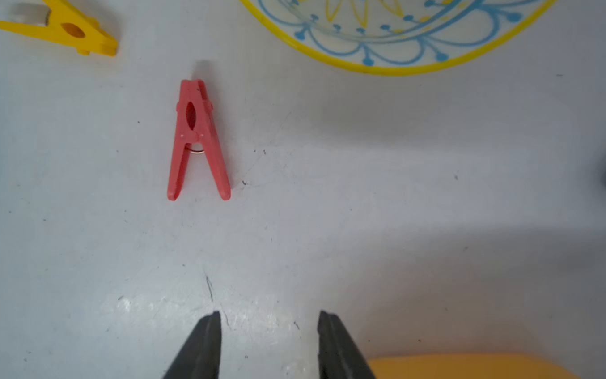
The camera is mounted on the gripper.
camera-to-point at <212, 251> distance:
16.3 cm
depth of the point at <7, 87>:
13.6 cm
depth reading for the point at <20, 133>:
14.2 cm
depth at the point at <521, 241>:
17.1 cm
the point at <559, 363> depth estimate:
18.8 cm
estimated depth of the point at <554, 68>:
15.1 cm
the point at <173, 199> depth:
14.8 cm
